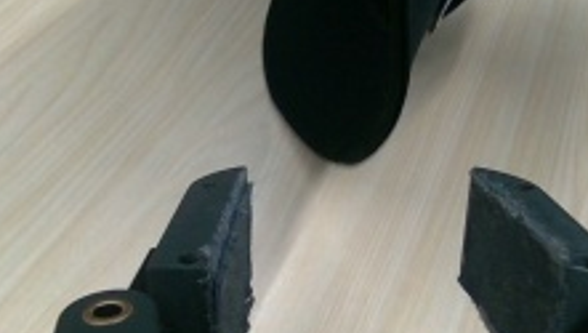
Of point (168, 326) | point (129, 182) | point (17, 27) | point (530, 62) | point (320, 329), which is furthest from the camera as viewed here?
point (17, 27)

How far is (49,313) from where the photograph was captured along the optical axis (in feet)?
0.808

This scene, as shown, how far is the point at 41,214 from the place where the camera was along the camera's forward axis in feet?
0.920

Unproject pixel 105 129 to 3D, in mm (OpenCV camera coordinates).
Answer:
(-103, -20, 318)

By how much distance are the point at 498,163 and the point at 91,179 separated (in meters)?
0.210

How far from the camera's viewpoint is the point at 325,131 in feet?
0.987

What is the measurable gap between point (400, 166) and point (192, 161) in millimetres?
108

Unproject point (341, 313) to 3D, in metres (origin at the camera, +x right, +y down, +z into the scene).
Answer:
(0.021, 0.063, 0.245)

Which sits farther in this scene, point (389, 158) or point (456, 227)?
point (389, 158)

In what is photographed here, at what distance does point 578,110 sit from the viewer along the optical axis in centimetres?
32.6

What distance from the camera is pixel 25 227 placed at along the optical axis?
0.903 ft

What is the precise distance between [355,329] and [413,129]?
0.124m

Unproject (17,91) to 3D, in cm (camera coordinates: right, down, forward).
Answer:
(-16.0, -4.3, 33.9)

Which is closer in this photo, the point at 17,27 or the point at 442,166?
the point at 442,166

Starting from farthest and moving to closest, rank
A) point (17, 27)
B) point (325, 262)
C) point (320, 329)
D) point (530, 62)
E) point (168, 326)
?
point (17, 27) > point (530, 62) > point (325, 262) > point (320, 329) > point (168, 326)

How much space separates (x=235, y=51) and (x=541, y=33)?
199 millimetres

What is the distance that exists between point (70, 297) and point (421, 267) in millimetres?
155

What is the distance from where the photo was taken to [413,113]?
0.325 metres

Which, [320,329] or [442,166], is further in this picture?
[442,166]

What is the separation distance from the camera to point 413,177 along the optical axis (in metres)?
0.294

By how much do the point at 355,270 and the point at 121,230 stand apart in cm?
11.1

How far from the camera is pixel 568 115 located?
1.063ft

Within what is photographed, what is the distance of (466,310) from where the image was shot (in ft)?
0.807
